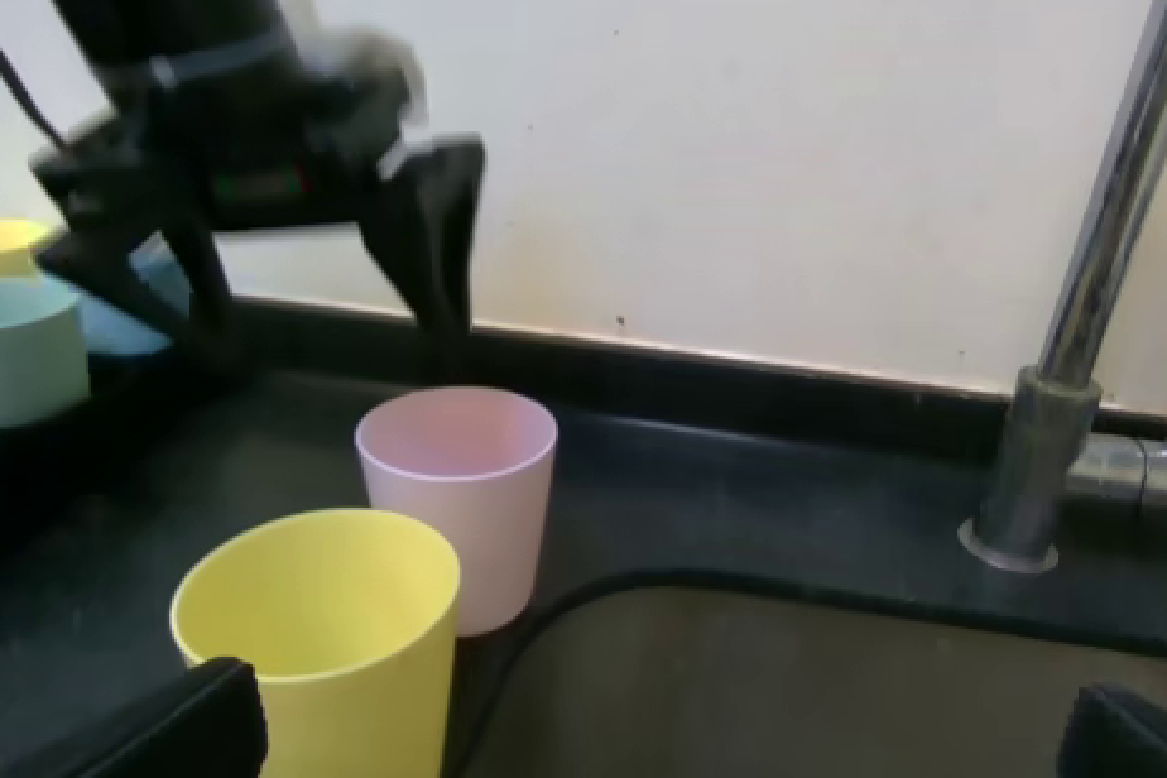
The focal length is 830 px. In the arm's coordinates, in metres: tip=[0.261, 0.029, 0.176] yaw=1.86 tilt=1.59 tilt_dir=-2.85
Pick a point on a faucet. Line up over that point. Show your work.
Faucet: at (1117, 274)
Going straight down, the gripper lands: below the picture
Offset right in the picture ≈ 0.183 m
Offset up in the picture ≈ 0.265 m
Picture right, in the arm's axes = (cos(yaw), sin(yaw)) = (cos(1.86), sin(1.86)) = (-0.285, 0.958)
Picture up, in the arm's axes = (-sin(yaw), cos(yaw)) = (-0.958, -0.285)
Move = offset right × picture right + offset up × picture up = 0.183 × (-0.285, 0.958) + 0.265 × (-0.958, -0.285) = (-0.306, 0.100) m
Target = tip + move = (0.261, 0.029) + (-0.306, 0.100) = (-0.045, 0.129) m
Length of the move = √((-0.306)² + 0.100²) = 0.322 m
Lined up before the move (within 0.02 m)? 0.322 ≥ 0.02, so no
